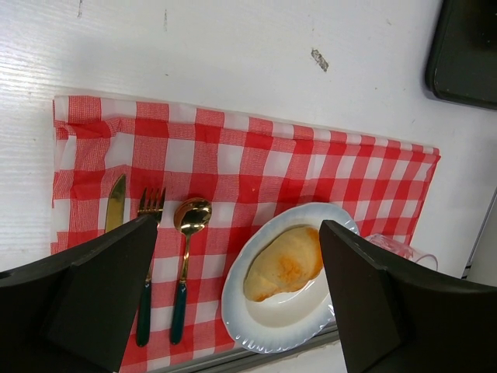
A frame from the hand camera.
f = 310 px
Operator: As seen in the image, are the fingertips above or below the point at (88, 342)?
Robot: above
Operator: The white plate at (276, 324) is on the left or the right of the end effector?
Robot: right
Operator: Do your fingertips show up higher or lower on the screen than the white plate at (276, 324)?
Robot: higher
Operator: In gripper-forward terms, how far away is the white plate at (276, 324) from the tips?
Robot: approx. 0.035 meters
